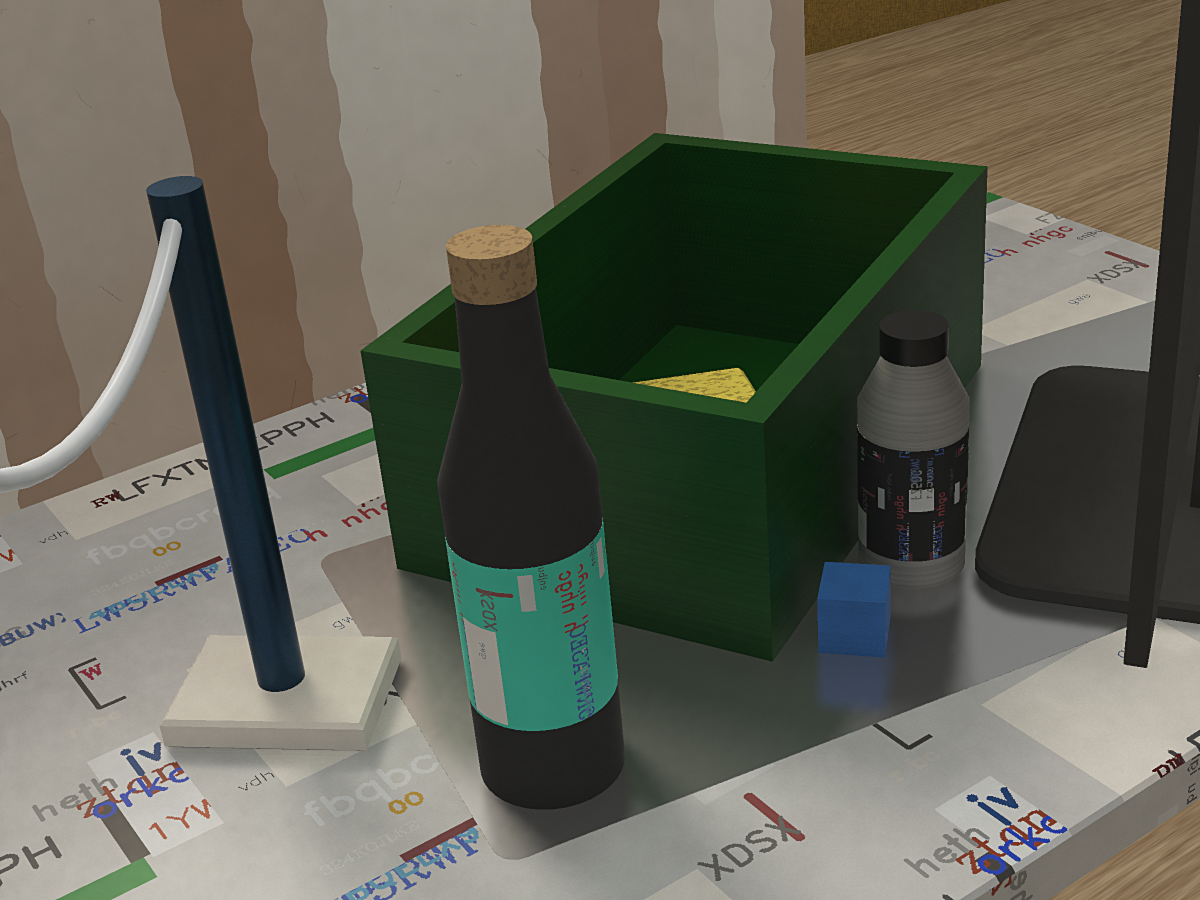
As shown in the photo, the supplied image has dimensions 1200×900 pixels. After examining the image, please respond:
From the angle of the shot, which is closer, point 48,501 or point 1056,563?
point 1056,563

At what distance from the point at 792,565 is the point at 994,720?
0.11 metres

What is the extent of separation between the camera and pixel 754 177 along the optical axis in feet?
3.18

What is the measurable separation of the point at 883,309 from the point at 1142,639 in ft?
0.84

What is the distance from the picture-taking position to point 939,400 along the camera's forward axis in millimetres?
745

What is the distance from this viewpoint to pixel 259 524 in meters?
0.69

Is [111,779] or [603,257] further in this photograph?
[603,257]

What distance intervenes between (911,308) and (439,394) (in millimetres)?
240

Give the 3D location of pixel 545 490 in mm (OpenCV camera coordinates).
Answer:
(-19, 14, 609)

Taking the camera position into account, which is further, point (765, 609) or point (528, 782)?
point (765, 609)

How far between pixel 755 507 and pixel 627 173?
303 millimetres

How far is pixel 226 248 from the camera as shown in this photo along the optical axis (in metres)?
1.10

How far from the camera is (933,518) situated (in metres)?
0.77

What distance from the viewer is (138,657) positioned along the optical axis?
2.594 feet

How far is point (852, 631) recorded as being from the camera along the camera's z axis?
2.431 feet

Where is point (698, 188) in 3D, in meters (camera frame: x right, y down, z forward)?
(0.057, -0.152, 0.989)

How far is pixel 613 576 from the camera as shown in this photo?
30.30 inches
